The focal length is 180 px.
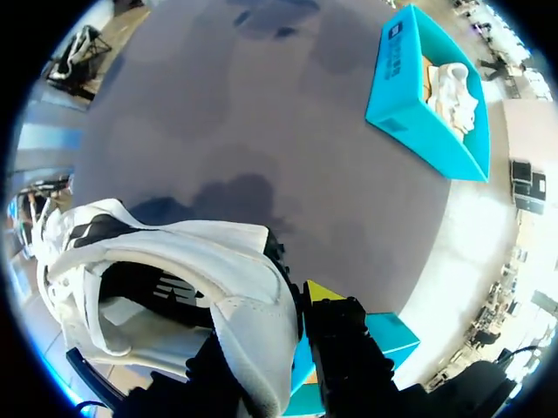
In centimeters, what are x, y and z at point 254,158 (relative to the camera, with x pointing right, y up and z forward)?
(-5.9, 8.9, 27.9)

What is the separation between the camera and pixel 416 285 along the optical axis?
0.414 meters

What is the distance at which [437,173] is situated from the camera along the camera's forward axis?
0.351m

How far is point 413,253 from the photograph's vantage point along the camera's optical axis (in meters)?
0.382

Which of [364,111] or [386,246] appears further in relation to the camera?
[386,246]

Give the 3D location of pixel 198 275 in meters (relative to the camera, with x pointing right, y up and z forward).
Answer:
(-0.038, -0.025, 0.065)

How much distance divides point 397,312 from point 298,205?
44.4 centimetres

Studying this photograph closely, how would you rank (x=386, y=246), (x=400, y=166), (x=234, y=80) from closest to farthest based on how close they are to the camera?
1. (x=234, y=80)
2. (x=400, y=166)
3. (x=386, y=246)

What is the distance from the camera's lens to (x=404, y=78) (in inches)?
7.34

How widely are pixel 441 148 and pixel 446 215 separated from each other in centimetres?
26.3

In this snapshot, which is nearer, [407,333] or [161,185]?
[161,185]

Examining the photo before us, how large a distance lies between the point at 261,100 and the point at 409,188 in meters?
0.345

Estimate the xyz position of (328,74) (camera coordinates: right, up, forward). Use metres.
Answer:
(0.069, 0.262, 0.266)

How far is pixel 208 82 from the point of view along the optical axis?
235 millimetres

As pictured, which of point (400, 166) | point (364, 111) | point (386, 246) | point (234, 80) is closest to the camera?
point (234, 80)

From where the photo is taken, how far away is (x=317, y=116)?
0.281 m

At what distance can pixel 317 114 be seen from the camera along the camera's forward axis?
280mm

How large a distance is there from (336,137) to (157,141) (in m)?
0.319

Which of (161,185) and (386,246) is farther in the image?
(386,246)

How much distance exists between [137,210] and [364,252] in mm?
455

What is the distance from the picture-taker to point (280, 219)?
1.003 feet

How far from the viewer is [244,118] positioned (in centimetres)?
26.2

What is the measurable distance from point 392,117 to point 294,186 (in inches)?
8.11
